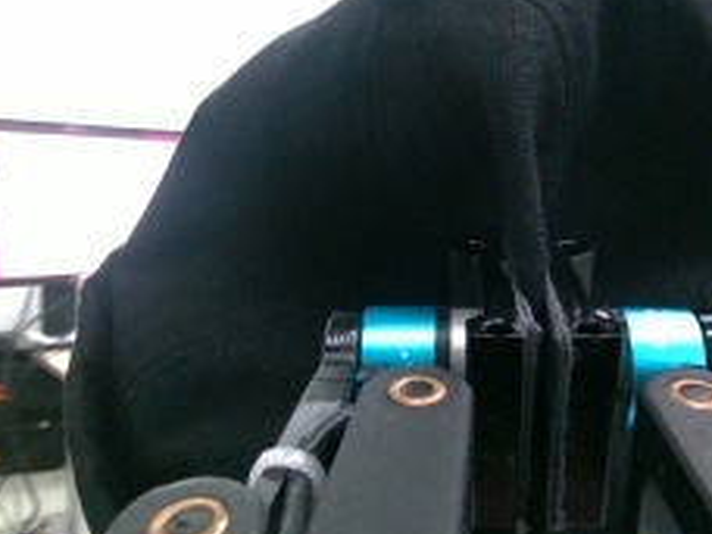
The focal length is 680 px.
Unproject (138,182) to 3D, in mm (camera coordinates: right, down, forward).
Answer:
(-524, -209, 1750)

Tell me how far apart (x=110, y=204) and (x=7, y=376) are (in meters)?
1.229

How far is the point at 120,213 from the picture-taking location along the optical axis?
1.723 m

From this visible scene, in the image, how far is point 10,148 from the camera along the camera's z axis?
62.84 inches

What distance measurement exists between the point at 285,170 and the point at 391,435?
0.106m

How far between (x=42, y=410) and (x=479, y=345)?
2.843 metres

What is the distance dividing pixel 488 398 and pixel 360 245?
0.256 ft

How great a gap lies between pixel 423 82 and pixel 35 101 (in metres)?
2.887

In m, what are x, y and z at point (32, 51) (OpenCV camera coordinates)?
(-1.191, -0.807, 2.694)

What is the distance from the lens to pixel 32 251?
1626mm

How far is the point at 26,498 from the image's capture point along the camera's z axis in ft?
7.955

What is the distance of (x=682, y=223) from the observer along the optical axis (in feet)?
0.553

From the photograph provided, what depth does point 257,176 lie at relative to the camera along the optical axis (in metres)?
0.170

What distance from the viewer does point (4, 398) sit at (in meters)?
2.610

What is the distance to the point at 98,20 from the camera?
274.8cm

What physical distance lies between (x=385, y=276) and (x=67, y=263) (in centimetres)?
164.0

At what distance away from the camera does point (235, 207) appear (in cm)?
17.3

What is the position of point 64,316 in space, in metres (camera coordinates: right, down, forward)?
(-0.698, 0.120, 1.755)
